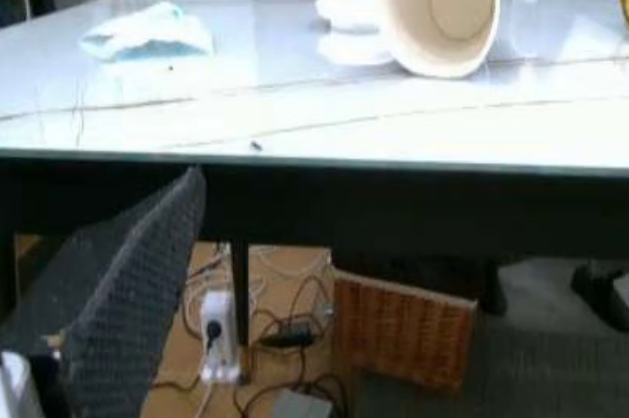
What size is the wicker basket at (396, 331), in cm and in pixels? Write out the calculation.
Real size ≈ 28.4 cm
Endpoints: (336, 317), (467, 348)
Size in the image = √((467 − 336)² + (348 − 317)²) = 135 px
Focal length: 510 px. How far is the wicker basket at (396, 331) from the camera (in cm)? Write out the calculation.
Distance = focal length × real size ÷ size in the image = 510 × 28.4 ÷ 135 = 107.3 cm
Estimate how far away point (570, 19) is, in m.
0.545
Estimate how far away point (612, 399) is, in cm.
108.9
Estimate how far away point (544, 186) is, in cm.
26.0
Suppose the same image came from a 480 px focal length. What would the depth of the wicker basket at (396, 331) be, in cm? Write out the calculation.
Distance = focal length × real size ÷ size in the image = 480 × 28.4 ÷ 135 = 101.0 cm
